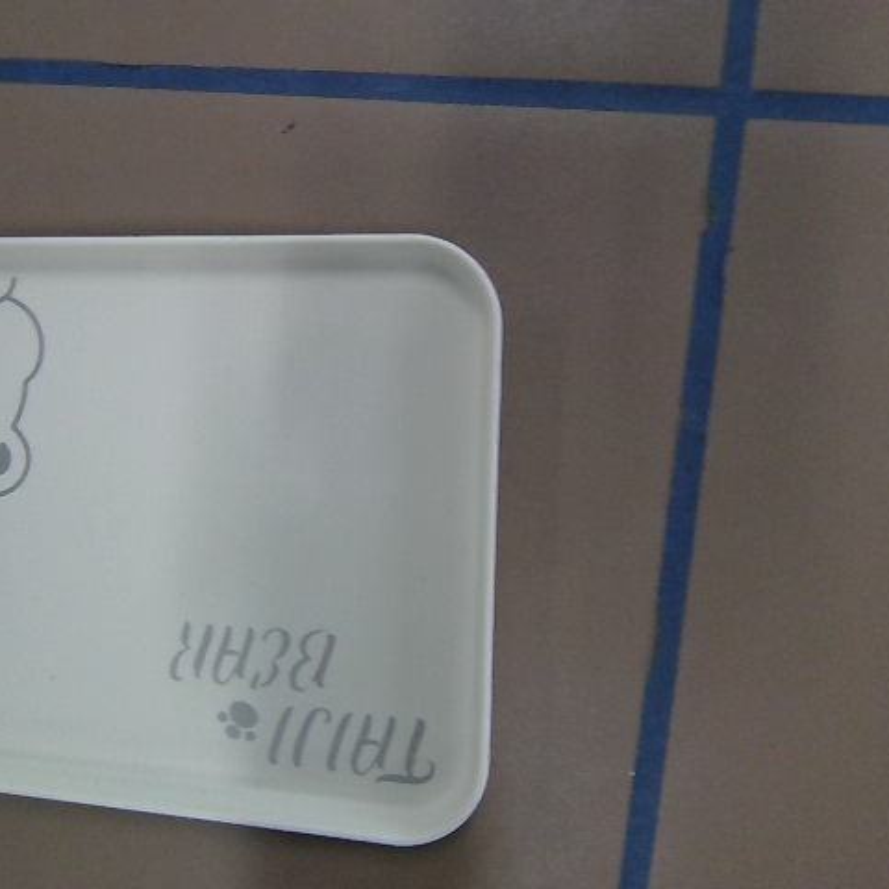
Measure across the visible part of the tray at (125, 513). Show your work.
True size ~ 22.5 cm
Edge pixels: (118, 807), (131, 239)
Apparent size = sqrt((131 - 118)**2 + (807 - 239)**2) = 568 px
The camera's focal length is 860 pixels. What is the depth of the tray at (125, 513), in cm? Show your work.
Distance from the camera = focal length * true size / apparent size = 860 * 22.5 / 568 = 34.1 cm
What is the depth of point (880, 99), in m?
0.293
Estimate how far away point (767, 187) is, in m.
0.299
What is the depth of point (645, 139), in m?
0.307
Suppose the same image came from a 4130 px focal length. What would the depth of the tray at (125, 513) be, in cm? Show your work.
Distance from the camera = focal length * true size / apparent size = 4130 * 22.5 / 568 = 163.6 cm
